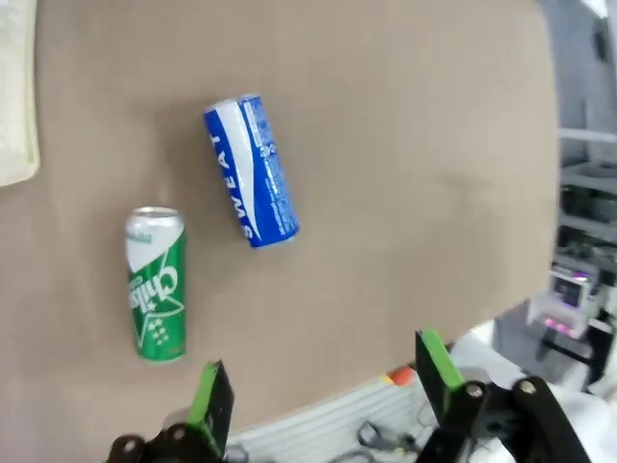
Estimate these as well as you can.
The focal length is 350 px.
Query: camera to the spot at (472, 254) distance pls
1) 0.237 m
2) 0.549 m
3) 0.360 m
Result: 2) 0.549 m
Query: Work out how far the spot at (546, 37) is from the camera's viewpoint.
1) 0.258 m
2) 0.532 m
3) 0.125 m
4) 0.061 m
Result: 2) 0.532 m
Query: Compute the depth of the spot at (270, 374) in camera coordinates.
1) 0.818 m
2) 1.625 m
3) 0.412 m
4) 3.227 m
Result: 3) 0.412 m
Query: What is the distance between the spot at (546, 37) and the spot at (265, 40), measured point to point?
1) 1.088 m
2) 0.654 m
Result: 2) 0.654 m
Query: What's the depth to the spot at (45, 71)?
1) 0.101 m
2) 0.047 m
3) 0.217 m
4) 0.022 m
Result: 3) 0.217 m
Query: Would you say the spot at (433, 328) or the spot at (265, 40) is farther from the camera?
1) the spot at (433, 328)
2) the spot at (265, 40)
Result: 1) the spot at (433, 328)
